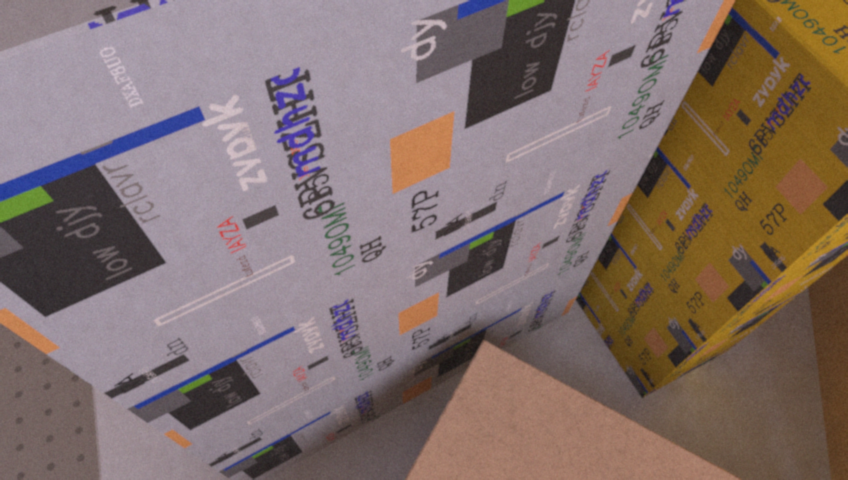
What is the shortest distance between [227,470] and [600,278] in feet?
0.69

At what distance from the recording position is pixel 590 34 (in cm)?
16.6

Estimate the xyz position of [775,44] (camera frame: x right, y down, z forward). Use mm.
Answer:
(104, -58, 194)

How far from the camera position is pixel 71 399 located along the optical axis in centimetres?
104.8

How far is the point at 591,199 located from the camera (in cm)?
26.0

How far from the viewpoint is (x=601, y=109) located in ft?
0.66

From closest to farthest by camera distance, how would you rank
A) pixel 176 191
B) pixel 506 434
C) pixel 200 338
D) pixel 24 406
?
pixel 176 191 → pixel 200 338 → pixel 506 434 → pixel 24 406

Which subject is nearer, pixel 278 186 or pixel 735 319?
pixel 278 186

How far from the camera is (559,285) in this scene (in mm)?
336

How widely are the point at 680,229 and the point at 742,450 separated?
16.0 cm

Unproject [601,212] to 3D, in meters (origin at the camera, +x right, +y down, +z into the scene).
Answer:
(0.075, -0.012, 0.279)

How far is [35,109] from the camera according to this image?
102 mm

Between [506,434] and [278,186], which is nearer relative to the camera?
[278,186]

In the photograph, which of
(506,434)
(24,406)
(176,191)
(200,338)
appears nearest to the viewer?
(176,191)

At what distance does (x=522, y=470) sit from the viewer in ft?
0.87

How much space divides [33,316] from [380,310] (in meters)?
0.12

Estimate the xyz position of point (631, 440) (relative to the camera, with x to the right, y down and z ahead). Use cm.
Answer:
(8.6, 8.3, 27.2)

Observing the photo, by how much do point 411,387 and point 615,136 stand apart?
182mm

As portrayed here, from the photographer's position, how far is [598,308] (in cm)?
37.4

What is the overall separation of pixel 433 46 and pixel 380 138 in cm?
2.7

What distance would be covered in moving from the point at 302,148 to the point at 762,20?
14.4cm

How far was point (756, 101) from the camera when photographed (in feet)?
0.69

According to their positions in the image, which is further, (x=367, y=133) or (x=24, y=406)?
(x=24, y=406)
